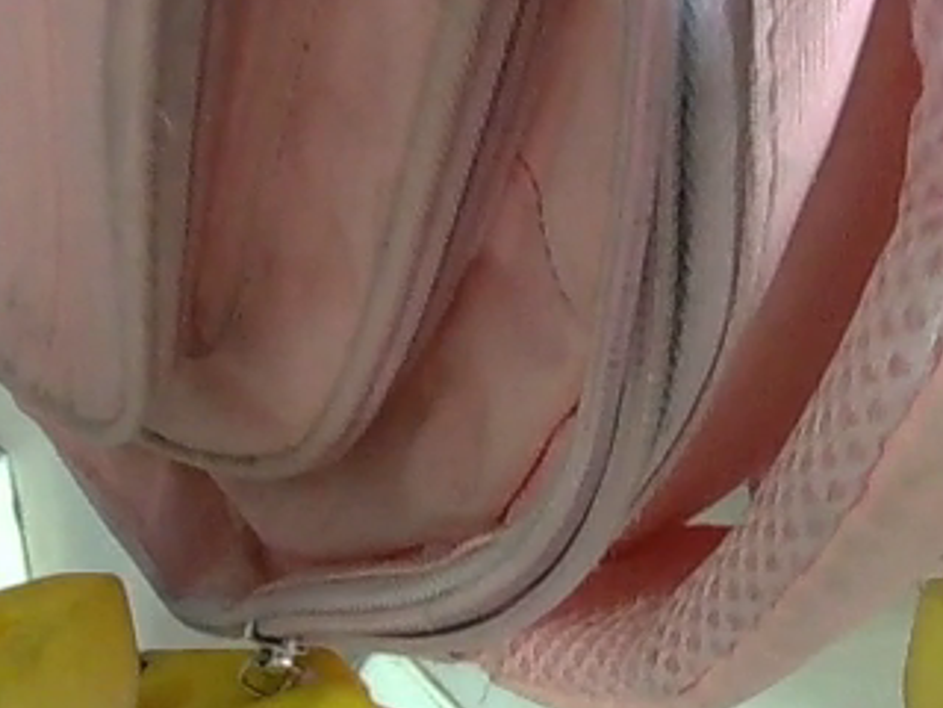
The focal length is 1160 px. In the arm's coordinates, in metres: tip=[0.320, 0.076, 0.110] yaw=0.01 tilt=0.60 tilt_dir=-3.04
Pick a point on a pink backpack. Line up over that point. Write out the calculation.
Pink backpack: pixel (791, 19)
Spot straight below the gripper: (697, 430)
Offset right in the picture ≈ 0.002 m
Offset up in the picture ≈ 0.043 m
Picture right, in the arm's axes = (cos(yaw), sin(yaw)) = (cos(0.01), sin(0.01)) = (1.000, 0.010)
Picture up, in the arm's axes = (-sin(yaw), cos(yaw)) = (-0.010, 1.000)
Move = offset right × picture right + offset up × picture up = 0.002 × (1.000, 0.010) + 0.043 × (-0.010, 1.000) = (0.002, 0.043) m
Target = tip + move = (0.320, 0.076) + (0.002, 0.043) = (0.322, 0.119) m
Length of the move = √(0.002² + 0.043²) = 0.043 m
Lined up before the move (within 0.02 m)? 0.043 ≥ 0.02, so no
